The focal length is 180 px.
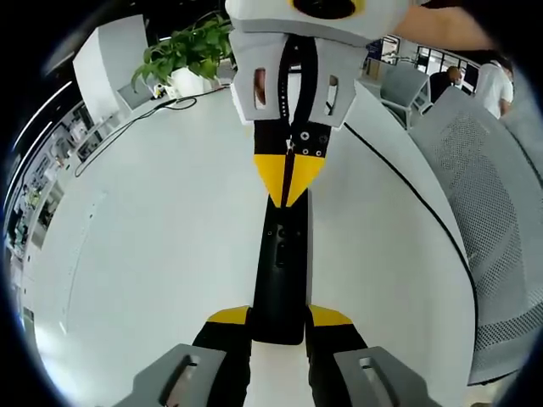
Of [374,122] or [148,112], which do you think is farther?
[148,112]

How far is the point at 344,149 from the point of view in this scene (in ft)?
0.742

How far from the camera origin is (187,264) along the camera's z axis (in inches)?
5.85

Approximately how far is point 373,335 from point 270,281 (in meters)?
0.095

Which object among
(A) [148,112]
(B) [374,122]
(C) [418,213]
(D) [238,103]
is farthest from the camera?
(A) [148,112]

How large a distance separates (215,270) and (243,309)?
63 millimetres

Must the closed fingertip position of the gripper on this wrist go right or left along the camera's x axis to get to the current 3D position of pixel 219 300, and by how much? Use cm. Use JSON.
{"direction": "left", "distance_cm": 4.8}

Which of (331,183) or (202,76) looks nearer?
(331,183)

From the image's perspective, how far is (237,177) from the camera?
0.673 ft

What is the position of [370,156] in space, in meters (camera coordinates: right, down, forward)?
(0.124, -0.085, 0.218)

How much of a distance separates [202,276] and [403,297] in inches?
7.02

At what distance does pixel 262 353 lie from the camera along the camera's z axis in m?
0.106

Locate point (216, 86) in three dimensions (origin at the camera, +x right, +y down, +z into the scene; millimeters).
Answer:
(-227, -461, 478)

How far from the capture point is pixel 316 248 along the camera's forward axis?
152 mm

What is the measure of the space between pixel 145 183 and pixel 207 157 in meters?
0.113

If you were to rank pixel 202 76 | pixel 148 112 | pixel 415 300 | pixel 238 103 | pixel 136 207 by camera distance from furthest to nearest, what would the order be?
pixel 148 112
pixel 202 76
pixel 136 207
pixel 415 300
pixel 238 103

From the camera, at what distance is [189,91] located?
47.0 cm

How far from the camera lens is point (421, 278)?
125 mm

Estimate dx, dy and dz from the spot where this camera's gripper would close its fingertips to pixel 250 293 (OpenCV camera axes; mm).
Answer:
(-22, 10, 9)

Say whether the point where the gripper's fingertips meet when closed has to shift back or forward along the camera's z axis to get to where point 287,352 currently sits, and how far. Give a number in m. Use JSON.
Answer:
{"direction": "back", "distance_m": 0.018}

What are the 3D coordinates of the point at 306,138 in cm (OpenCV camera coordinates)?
(1.6, -4.9, 10.4)

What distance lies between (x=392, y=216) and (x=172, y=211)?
0.807 feet

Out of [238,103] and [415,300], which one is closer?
[238,103]

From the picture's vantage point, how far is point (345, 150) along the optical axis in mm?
225

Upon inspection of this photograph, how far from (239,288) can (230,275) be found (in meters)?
0.015

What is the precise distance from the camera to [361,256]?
0.472 feet

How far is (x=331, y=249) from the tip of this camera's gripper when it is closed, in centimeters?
5.7
